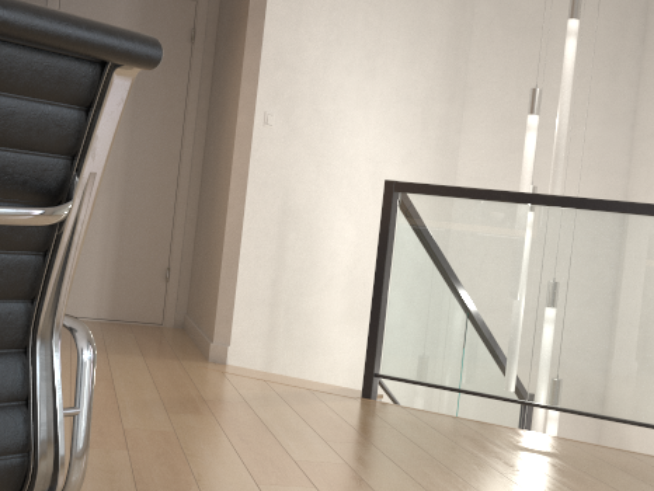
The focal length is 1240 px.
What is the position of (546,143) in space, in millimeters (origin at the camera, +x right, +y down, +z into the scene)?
(1480, -686, 8334)

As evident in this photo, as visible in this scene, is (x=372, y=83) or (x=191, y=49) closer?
(x=372, y=83)

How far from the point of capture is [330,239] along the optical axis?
7031 mm

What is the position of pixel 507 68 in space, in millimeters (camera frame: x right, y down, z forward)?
(1203, -1183, 8251)

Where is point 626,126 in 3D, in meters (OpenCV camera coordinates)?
(2.05, -0.81, 8.44)

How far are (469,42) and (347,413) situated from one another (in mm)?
3703

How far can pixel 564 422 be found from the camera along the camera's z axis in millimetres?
8456

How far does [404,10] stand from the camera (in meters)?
7.45

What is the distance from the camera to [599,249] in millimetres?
5111

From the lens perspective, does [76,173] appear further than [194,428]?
No

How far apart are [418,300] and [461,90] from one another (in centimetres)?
291

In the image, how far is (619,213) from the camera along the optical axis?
16.6 feet

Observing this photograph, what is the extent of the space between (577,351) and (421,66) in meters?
3.01

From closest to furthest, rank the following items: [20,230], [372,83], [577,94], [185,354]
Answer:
[20,230] → [185,354] → [372,83] → [577,94]

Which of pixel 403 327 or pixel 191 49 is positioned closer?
pixel 403 327

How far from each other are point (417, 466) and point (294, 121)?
9.27 feet

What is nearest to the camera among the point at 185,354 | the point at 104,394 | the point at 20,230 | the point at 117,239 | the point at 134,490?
the point at 20,230

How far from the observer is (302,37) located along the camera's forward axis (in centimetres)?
660

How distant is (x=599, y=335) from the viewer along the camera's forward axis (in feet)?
16.7

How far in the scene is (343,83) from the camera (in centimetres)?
697

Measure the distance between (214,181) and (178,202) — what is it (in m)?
0.77

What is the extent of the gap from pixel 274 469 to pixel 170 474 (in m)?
0.38

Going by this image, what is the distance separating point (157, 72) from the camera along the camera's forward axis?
7796 mm
